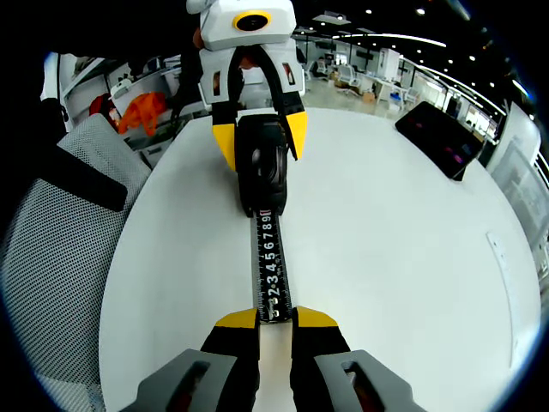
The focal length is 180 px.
**Question:** Does the tape measure at pixel <271, 278> measure wider than 2 inches across?
(a) No
(b) Yes
**Answer:** a

